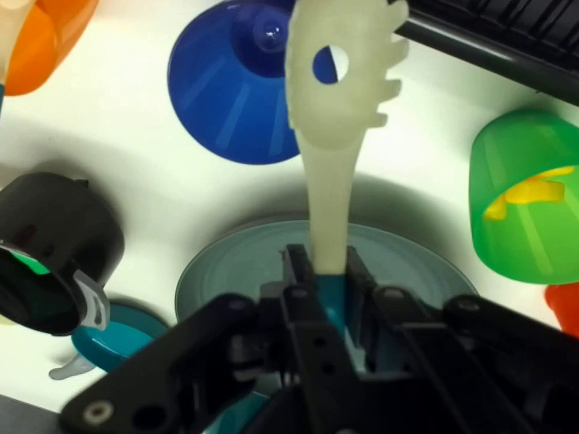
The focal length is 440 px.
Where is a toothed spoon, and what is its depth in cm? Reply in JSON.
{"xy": [332, 175], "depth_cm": 14.6}
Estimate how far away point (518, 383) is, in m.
0.107
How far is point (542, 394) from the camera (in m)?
0.102
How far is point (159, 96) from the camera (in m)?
0.297
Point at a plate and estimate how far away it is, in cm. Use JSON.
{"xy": [236, 261], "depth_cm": 37.8}
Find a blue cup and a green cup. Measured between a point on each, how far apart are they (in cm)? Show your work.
Blue cup: at (229, 108), depth ~ 24.0 cm
Green cup: at (522, 145), depth ~ 21.9 cm
Gap in the image plane ~ 14.7 cm
Depth gap = 24.0 - 21.9 = 2.1 cm
Total distance = sqrt(gap in the image plane**2 + depth gap**2) = sqrt(14.7**2 + 2.1**2) = 14.8 cm
